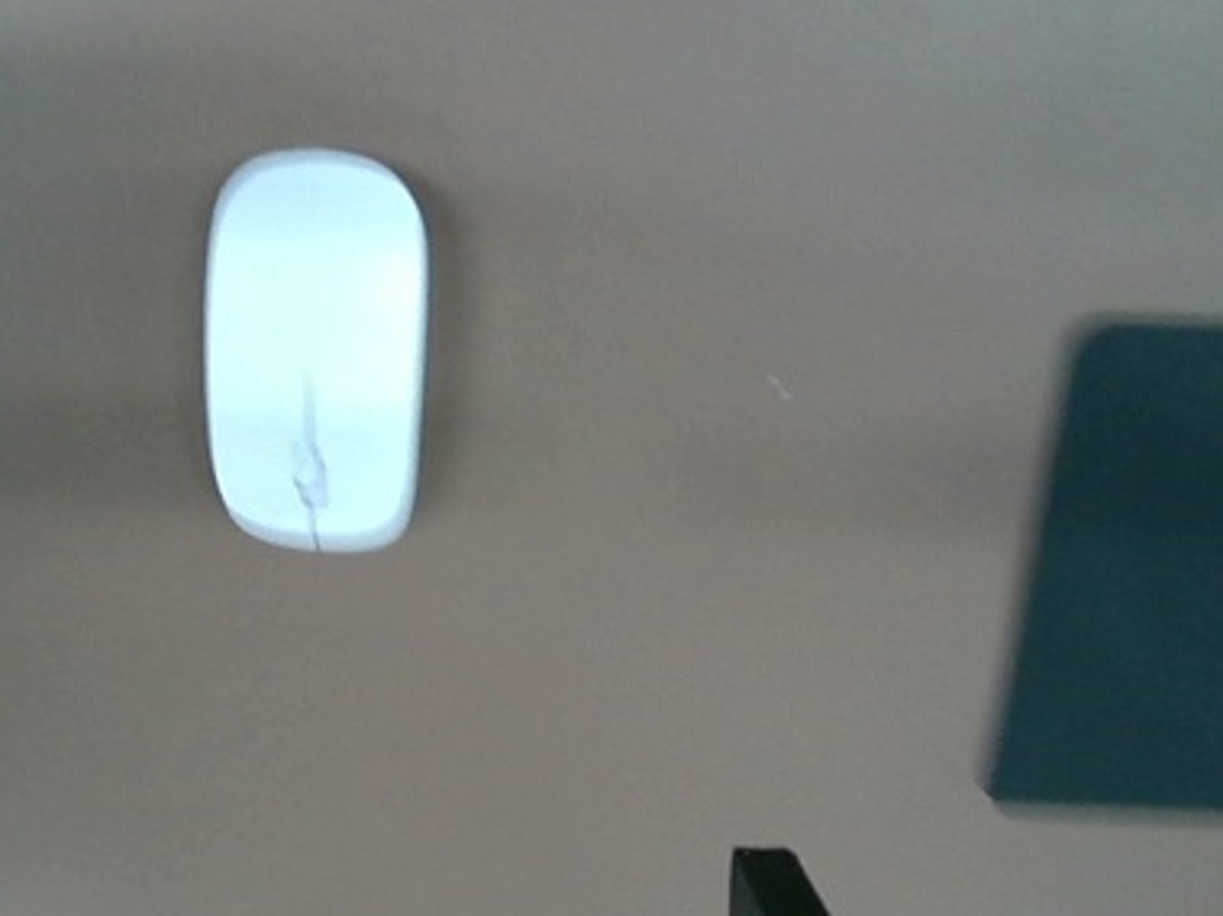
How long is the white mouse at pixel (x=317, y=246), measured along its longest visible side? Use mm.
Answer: 117 mm
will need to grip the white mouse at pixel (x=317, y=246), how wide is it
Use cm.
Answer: 6.0 cm
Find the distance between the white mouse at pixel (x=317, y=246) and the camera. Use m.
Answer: 0.334 m
